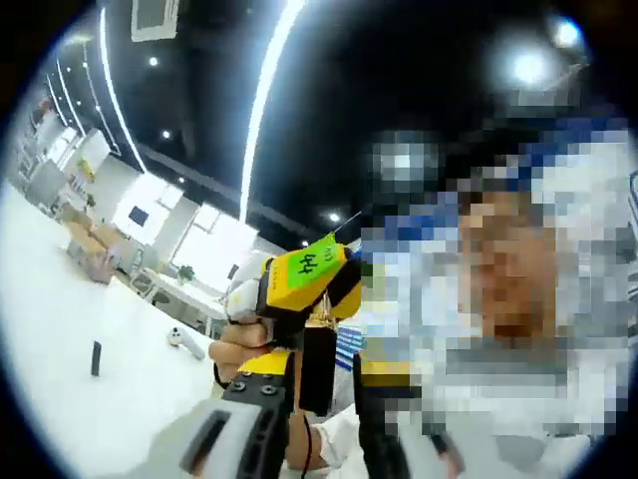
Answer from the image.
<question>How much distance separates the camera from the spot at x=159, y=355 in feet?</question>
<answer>1 foot</answer>
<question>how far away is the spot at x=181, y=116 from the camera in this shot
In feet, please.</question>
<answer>7 feet</answer>
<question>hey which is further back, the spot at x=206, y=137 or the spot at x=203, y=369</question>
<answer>the spot at x=206, y=137</answer>
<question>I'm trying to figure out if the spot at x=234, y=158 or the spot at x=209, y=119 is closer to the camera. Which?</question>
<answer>the spot at x=209, y=119</answer>
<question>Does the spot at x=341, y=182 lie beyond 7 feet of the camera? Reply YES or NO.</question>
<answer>YES</answer>
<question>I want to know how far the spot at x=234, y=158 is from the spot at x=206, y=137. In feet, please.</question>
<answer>2 feet</answer>
